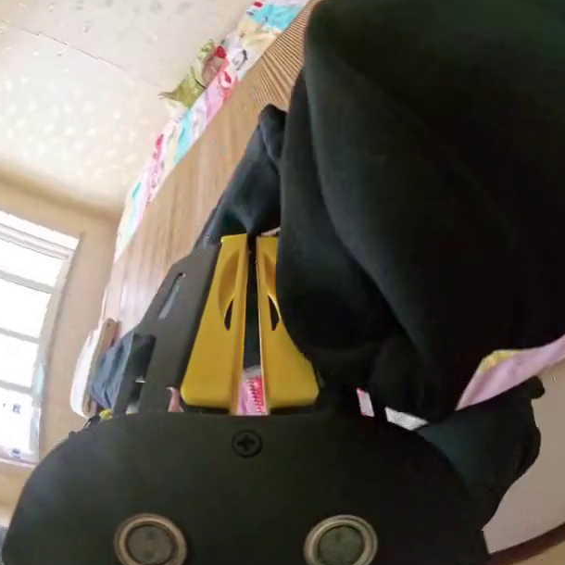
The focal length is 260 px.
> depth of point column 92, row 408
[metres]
That's 0.799 metres.
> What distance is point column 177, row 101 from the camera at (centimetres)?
I'd say 113.4 centimetres.
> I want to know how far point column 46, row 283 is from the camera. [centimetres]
It's roughly 163.8 centimetres from the lens.
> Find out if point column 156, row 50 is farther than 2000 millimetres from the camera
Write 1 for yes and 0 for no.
0
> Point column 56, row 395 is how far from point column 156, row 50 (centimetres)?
roughly 238.7 centimetres
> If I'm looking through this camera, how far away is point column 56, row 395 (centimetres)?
Around 126.8 centimetres.
